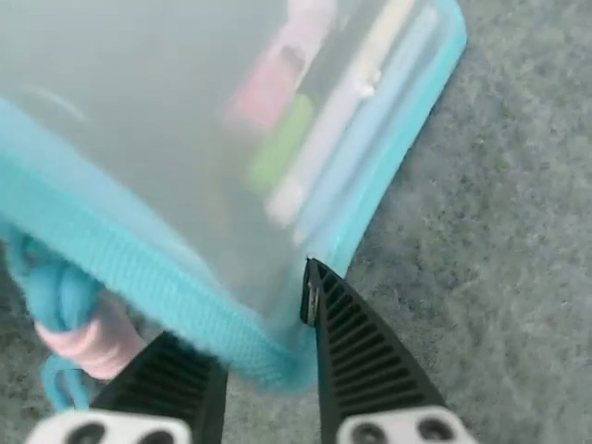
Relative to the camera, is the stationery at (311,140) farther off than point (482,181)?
no
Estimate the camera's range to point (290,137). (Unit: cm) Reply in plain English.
The z-distance from the camera to point (290,137) is 16.8 cm.
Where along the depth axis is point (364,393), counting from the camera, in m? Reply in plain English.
The camera sees point (364,393) at a depth of 0.078 m.
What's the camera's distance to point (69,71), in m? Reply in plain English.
Looking through the camera, point (69,71) is about 0.140 m away.
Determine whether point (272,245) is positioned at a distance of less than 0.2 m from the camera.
yes
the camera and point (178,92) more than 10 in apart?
no
